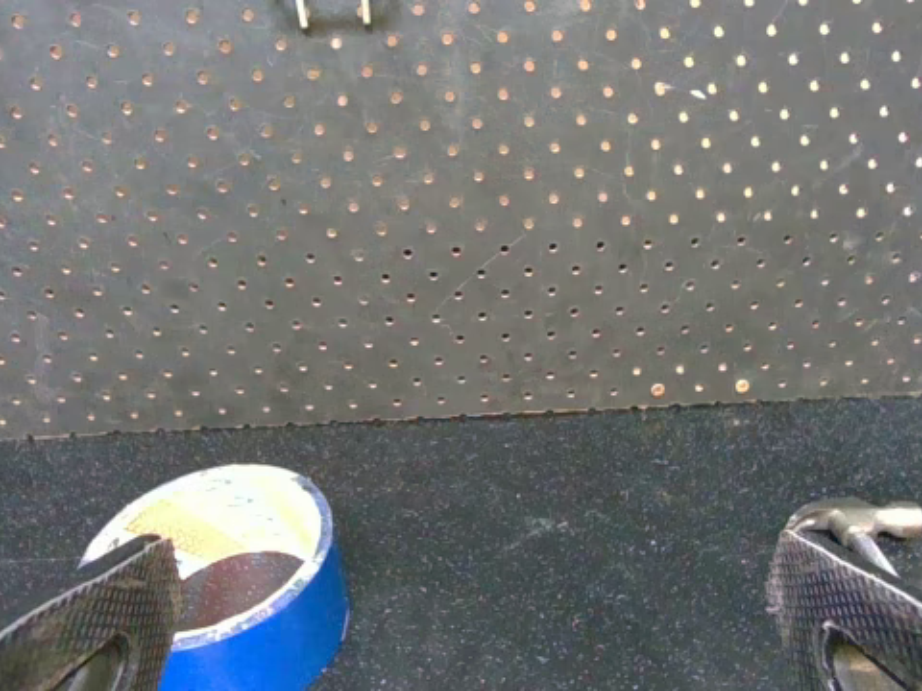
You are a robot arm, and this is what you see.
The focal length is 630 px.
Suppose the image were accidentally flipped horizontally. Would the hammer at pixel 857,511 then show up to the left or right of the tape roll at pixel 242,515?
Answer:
left
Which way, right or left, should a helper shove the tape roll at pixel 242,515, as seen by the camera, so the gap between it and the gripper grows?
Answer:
left
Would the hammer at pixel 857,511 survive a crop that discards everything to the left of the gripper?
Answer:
yes
